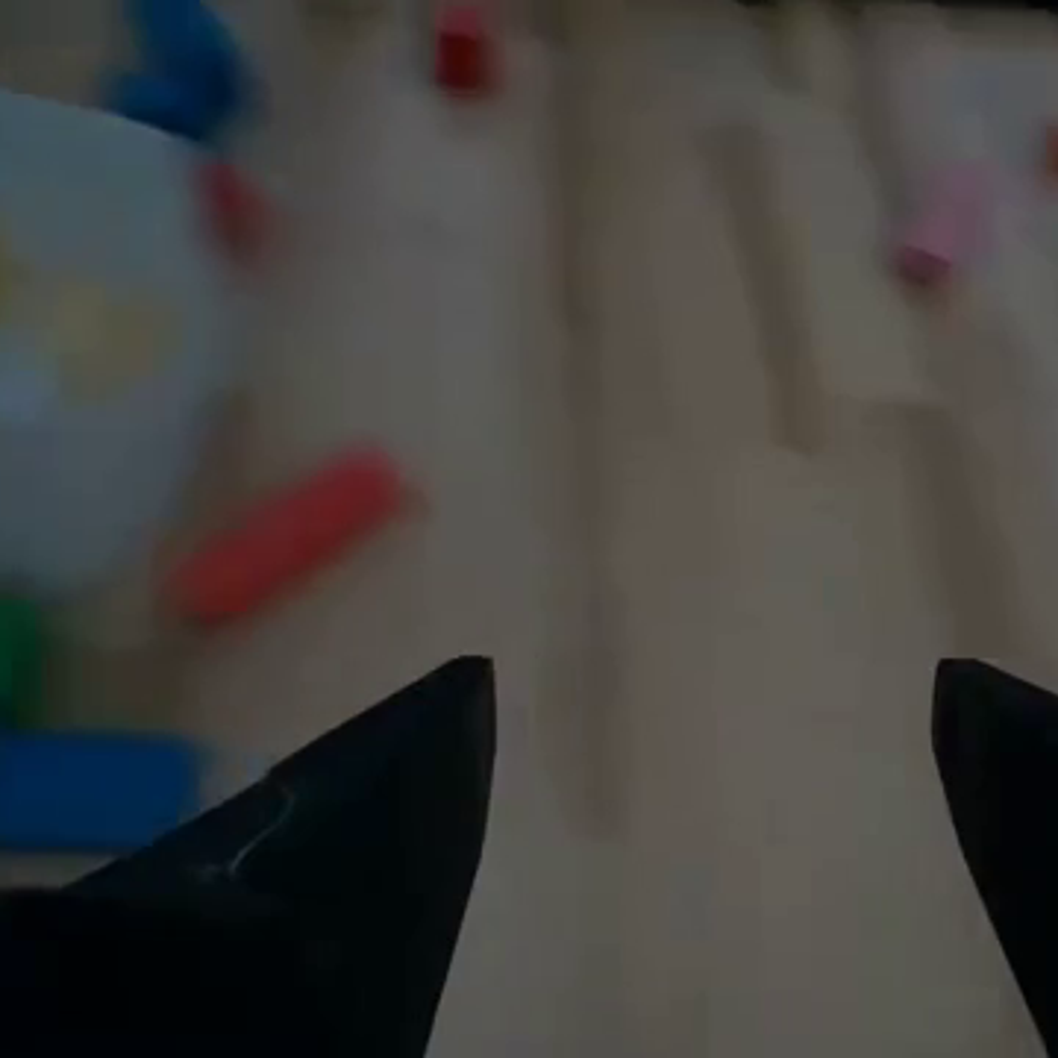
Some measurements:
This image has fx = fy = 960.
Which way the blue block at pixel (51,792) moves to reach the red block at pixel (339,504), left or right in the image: right.
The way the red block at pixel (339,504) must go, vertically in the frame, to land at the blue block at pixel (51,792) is down.
